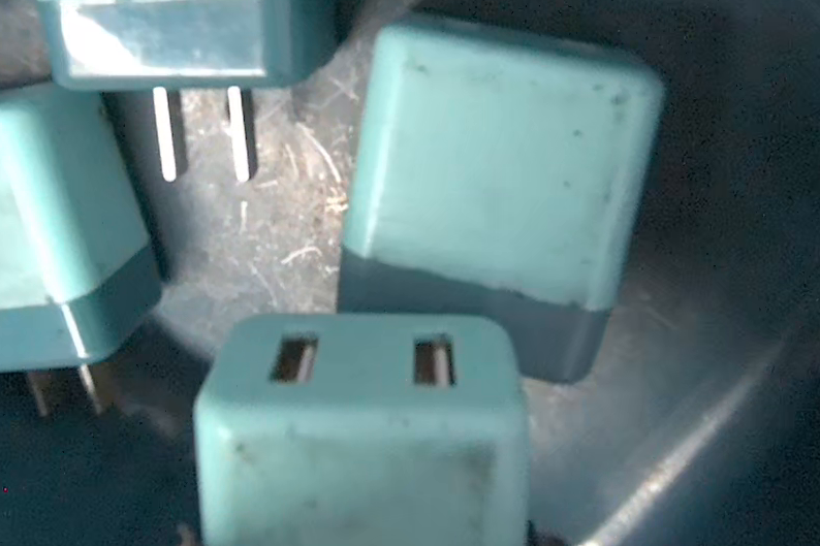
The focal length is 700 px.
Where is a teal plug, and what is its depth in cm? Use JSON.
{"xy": [505, 143], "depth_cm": 9.6}
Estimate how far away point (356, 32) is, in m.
0.125
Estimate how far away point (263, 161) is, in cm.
13.6
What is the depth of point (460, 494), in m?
0.076
